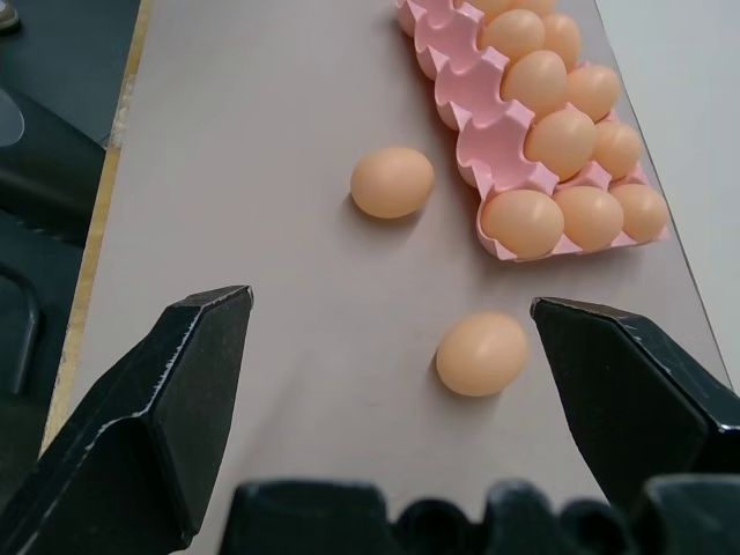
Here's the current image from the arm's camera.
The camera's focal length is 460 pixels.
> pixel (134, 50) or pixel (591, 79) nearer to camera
pixel (134, 50)
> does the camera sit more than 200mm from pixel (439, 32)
yes
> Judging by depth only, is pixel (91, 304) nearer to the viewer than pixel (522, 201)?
yes
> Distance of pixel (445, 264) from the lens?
255mm
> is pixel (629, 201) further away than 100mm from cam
yes
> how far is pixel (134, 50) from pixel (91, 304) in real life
154mm
